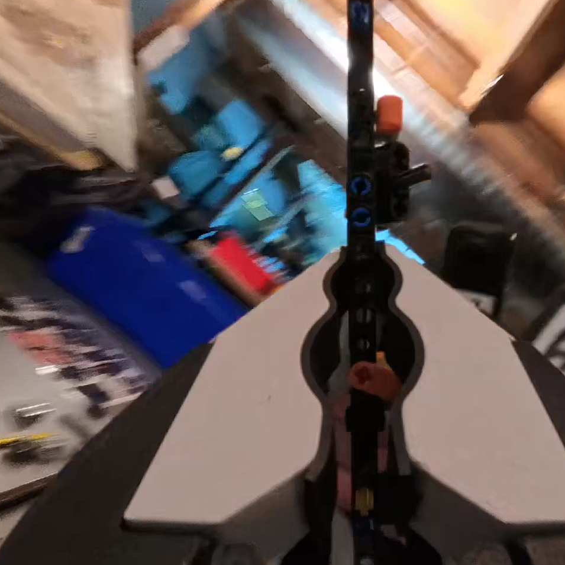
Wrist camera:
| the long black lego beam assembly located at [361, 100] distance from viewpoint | 0.129 metres |
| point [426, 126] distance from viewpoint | 3.943 metres |
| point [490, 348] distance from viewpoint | 0.086 metres |
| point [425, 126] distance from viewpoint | 3.943 metres |
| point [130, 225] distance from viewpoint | 0.798 metres |
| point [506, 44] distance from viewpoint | 3.078 metres |
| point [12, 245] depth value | 0.659 metres |
